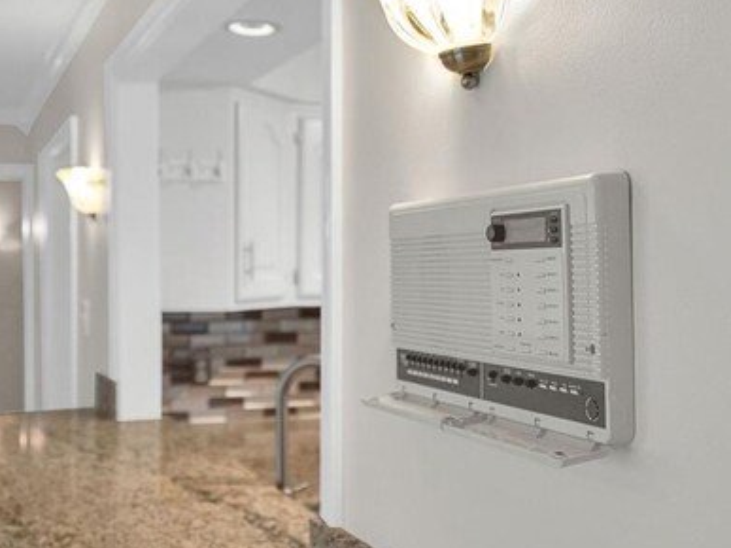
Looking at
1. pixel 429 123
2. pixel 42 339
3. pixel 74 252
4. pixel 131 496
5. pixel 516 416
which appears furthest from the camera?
pixel 42 339

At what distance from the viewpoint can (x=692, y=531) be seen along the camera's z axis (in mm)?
698

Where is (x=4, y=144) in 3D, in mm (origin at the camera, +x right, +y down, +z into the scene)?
(-2182, -783, 5479)

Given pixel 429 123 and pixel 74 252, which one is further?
pixel 74 252

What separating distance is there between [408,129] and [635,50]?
0.37 m

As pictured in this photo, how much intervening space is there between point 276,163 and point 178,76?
23.5 inches

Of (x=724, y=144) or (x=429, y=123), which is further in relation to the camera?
(x=429, y=123)

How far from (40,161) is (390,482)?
4.27 m

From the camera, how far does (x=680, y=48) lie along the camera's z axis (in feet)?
2.30

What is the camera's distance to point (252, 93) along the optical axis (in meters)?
3.82

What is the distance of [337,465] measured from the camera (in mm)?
1276

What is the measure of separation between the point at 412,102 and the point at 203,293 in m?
2.75

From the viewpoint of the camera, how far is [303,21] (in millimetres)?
2765

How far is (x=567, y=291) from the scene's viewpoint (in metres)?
0.76

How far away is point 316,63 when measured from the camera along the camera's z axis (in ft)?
12.2

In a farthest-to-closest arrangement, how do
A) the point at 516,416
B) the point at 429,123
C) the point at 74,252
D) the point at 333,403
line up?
the point at 74,252, the point at 333,403, the point at 429,123, the point at 516,416

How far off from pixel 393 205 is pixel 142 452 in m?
1.53

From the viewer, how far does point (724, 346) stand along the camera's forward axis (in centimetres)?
67

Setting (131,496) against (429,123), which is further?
(131,496)

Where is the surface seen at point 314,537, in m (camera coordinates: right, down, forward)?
(-0.07, 0.37, 1.30)

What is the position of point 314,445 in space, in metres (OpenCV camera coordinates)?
(-0.21, 0.70, 3.81)

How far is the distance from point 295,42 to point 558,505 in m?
2.43

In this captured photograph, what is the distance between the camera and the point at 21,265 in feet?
20.9
